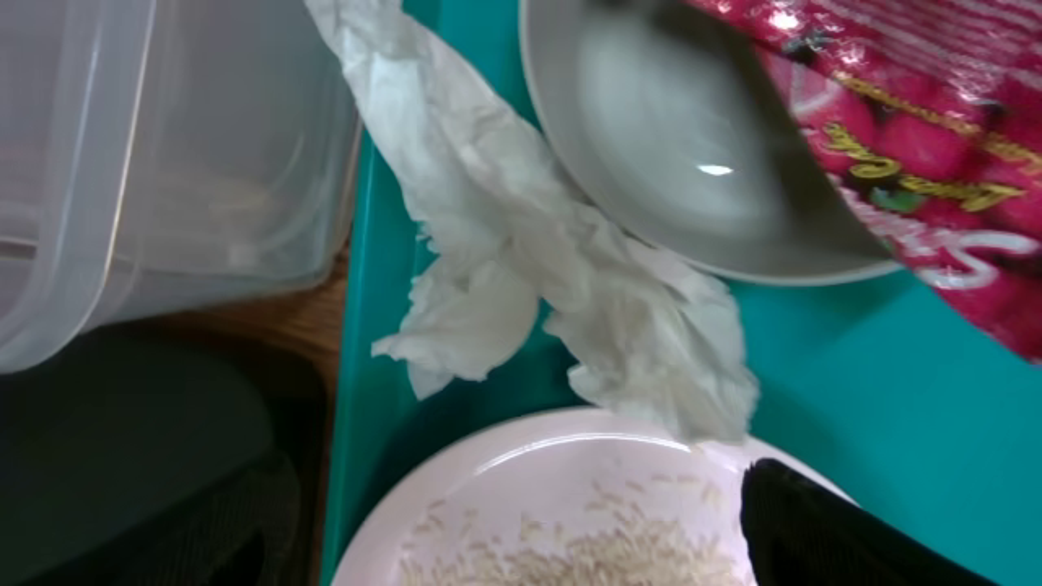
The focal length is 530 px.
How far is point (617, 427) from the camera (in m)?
0.163
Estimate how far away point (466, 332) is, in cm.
13.9
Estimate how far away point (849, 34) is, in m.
0.118
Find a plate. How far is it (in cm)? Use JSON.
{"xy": [565, 495], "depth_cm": 17.0}
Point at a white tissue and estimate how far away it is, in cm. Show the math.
Position in the image: (526, 244)
Opposite edges: (402, 358), (563, 174)
Size in the image = √((563 - 402)² + (358 - 174)²) = 244 px
True size ≈ 6.2 cm
Distance from the camera = focal length · true size / size in the image = 530 · 6.2 / 244 = 13.5 cm
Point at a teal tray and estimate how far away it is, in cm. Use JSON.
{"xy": [902, 404], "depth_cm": 15.9}
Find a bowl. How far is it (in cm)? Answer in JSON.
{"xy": [671, 129], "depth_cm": 16.2}
